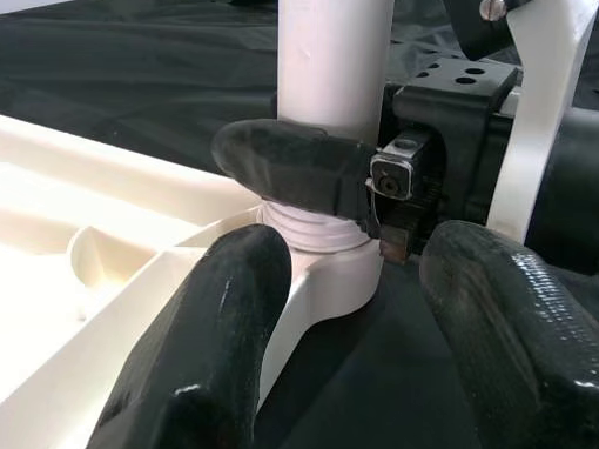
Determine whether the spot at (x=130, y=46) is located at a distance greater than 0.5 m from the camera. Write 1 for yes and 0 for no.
0

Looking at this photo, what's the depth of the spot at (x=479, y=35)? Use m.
It's 0.104 m away.

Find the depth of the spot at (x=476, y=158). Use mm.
About 119 mm from the camera.

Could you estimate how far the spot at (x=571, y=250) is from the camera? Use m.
Close to 0.116 m.

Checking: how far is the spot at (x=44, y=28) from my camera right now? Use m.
It's roughly 0.385 m from the lens.

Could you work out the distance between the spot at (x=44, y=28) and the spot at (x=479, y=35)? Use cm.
Close to 39.0 cm.

